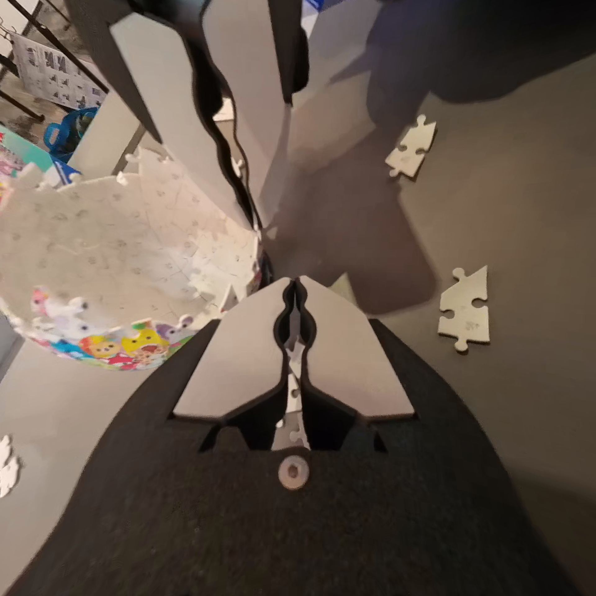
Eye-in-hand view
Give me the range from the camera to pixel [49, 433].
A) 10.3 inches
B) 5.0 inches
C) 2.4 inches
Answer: A)
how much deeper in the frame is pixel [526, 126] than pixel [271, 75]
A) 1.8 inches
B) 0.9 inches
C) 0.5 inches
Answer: A)
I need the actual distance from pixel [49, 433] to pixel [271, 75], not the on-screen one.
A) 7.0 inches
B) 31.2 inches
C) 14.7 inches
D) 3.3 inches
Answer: C)
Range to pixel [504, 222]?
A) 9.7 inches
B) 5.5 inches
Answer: B)
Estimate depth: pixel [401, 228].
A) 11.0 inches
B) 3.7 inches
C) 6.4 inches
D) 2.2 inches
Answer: C)
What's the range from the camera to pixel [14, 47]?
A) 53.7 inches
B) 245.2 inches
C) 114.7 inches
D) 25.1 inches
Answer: A)
